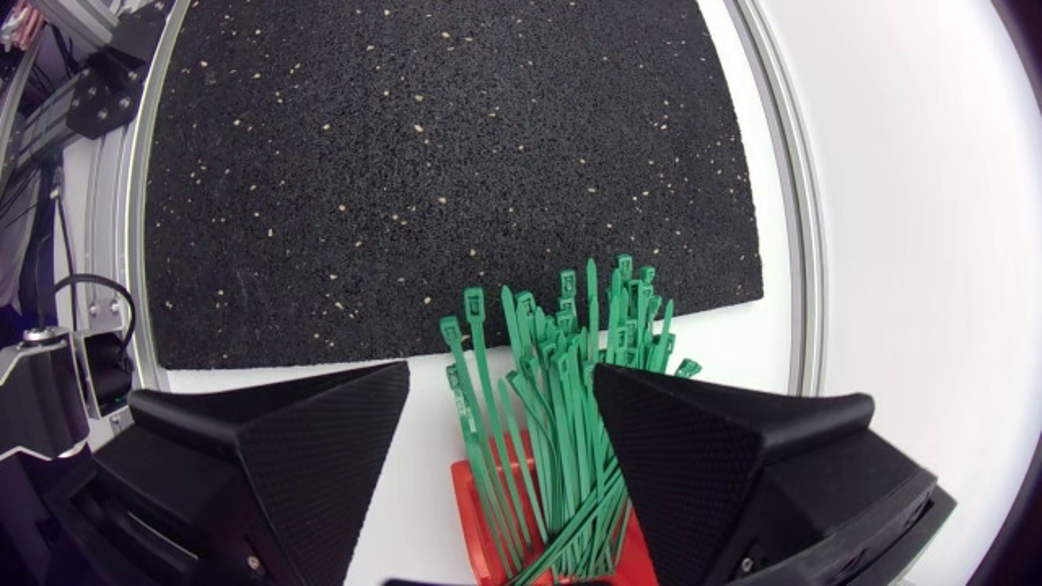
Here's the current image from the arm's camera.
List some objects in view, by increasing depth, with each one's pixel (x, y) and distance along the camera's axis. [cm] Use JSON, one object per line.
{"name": "green cable tie", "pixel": [507, 300], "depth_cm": 17.6}
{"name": "green cable tie", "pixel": [565, 319], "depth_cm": 19.0}
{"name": "green cable tie", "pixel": [643, 295], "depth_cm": 19.2}
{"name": "green cable tie", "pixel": [567, 279], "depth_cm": 19.6}
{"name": "green cable tie", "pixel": [565, 443], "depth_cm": 20.5}
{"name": "red plastic bin", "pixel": [634, 567], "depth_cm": 24.1}
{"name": "black rubber mat", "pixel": [329, 179], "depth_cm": 24.3}
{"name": "green cable tie", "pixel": [538, 567], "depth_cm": 25.3}

